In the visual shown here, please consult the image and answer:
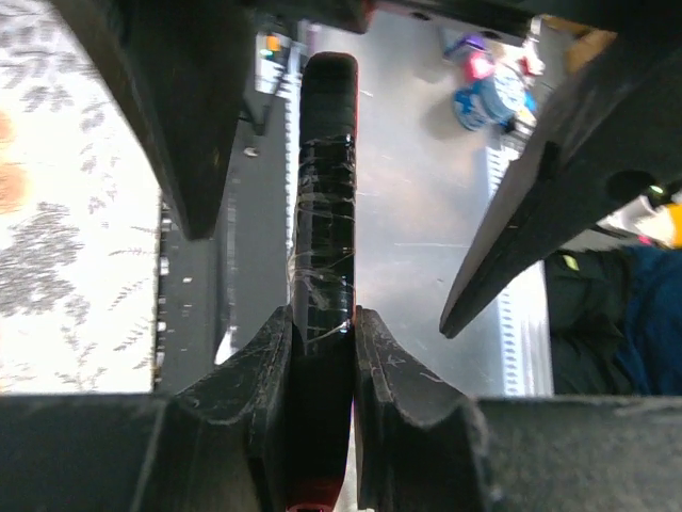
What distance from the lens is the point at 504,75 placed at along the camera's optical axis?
2.022 ft

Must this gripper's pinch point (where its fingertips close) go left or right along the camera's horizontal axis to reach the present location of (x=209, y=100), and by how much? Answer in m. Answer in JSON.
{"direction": "left", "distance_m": 0.036}

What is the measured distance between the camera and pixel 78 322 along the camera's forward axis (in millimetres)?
328

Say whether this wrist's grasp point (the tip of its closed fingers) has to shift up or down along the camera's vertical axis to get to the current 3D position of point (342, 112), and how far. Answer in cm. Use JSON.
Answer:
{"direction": "up", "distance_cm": 6.2}

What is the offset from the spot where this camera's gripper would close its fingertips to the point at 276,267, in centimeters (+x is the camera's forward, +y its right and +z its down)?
(28.5, -5.8, -1.0)

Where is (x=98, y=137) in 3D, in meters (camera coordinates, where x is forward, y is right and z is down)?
(0.357, -0.191, -0.093)

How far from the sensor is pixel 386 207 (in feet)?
1.775

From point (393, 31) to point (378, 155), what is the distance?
0.181m

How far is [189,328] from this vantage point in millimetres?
377

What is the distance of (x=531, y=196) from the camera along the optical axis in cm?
9.2

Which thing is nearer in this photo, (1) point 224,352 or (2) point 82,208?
(2) point 82,208

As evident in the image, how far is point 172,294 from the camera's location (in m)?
0.373

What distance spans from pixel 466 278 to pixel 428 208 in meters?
0.479

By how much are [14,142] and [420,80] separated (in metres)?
0.475

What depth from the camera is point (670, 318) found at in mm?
838

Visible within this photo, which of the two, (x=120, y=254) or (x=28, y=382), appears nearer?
(x=28, y=382)

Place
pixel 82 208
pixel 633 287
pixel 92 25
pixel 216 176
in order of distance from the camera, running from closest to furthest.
pixel 92 25, pixel 216 176, pixel 82 208, pixel 633 287

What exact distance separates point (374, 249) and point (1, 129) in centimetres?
35.2

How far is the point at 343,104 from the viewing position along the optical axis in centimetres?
13.3

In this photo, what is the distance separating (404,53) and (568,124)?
57.5 cm

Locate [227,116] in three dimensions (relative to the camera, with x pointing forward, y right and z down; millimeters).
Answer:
(151, -37, -46)

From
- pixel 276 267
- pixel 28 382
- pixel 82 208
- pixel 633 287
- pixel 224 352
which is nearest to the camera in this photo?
pixel 28 382

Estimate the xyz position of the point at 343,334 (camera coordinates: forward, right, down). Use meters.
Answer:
(0.122, 0.001, 0.021)

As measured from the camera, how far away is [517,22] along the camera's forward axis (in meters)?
0.116

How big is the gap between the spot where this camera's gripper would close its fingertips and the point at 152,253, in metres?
0.266

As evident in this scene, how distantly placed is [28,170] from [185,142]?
0.869 feet
